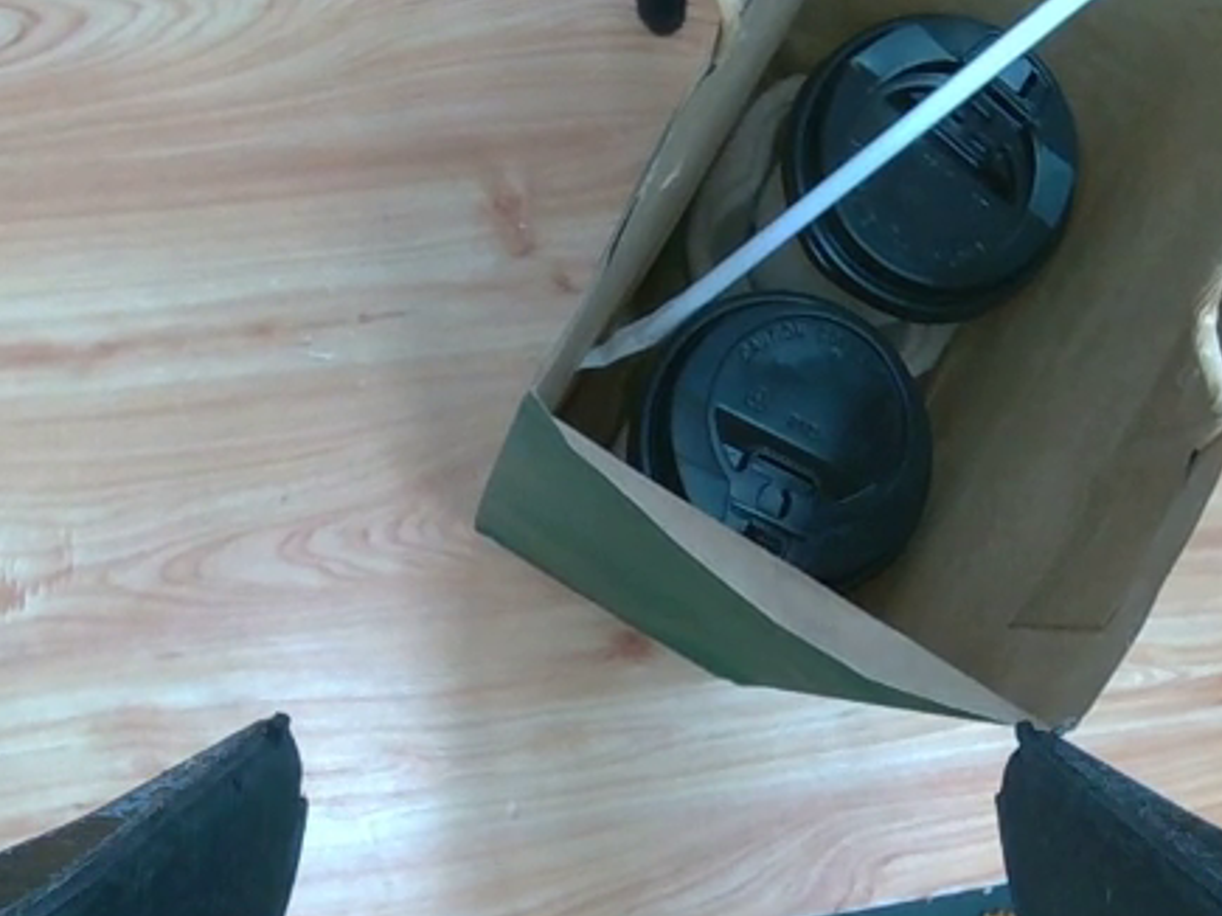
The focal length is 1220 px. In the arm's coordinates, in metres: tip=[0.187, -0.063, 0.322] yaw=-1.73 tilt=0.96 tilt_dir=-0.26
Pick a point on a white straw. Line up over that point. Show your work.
White straw: pixel (1009, 51)
Going straight down, the gripper lands at: (537, 703)
Gap right in the image ≈ 0.098 m
Gap up in the image ≈ 0.155 m
Image right, in the arm's axes = (cos(yaw), sin(yaw)) = (cos(-1.73), sin(-1.73)) = (-0.159, -0.987)
Image up, in the arm's axes = (-sin(yaw), cos(yaw)) = (0.987, -0.159)
Move = gap right × image right + gap up × image up = 0.098 × (-0.159, -0.987) + 0.155 × (0.987, -0.159) = (0.137, -0.121) m
Target = tip + move = (0.187, -0.063) + (0.137, -0.121) = (0.324, -0.184) m
Length of the move = √(0.137² + (-0.121)²) = 0.183 m
Already lined up (within 0.02 m)? 0.183 ≥ 0.02, so no
